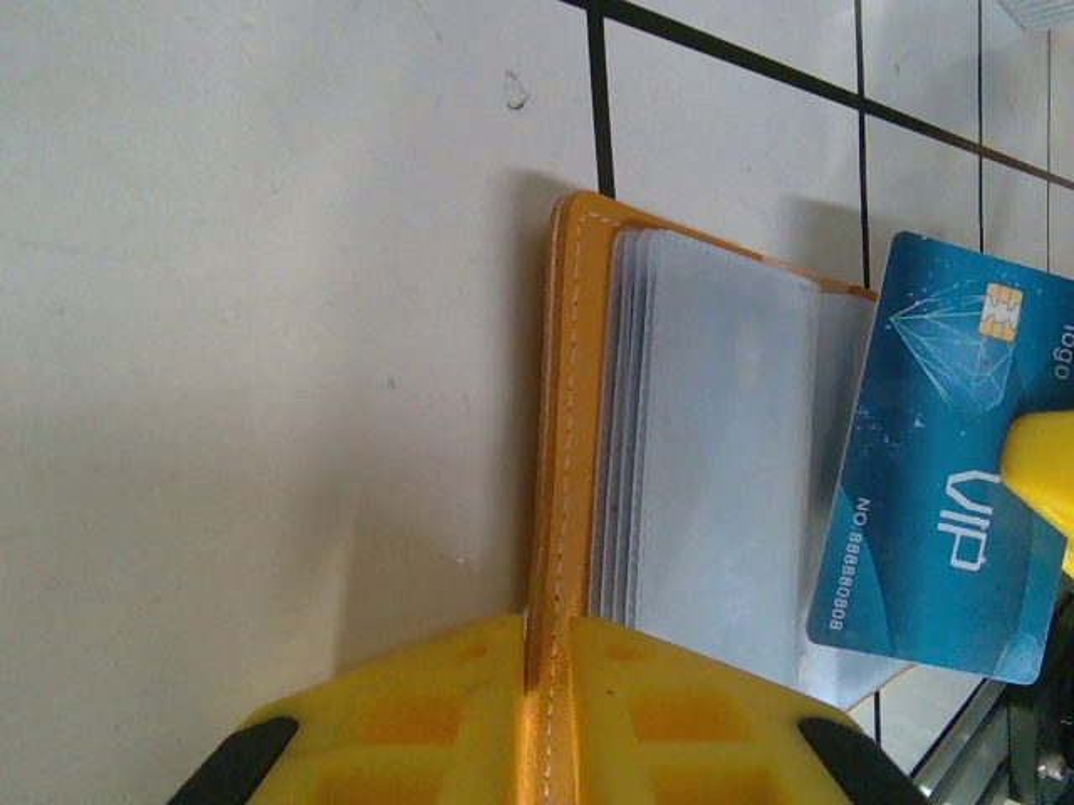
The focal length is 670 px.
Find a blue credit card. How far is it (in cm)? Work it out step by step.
Pixel: (942, 566)
Opposite edges: (920, 662), (1008, 262)
Apparent size = √((1008 − 920)² + (662 − 262)²) = 410 px
Actual size ≈ 8.4 cm
Distance from the camera = focal length × actual size ÷ apparent size = 670 × 8.4 ÷ 410 = 13.7 cm
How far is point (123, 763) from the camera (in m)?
0.07
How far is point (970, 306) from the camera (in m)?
0.13
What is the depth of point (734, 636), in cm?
11.5
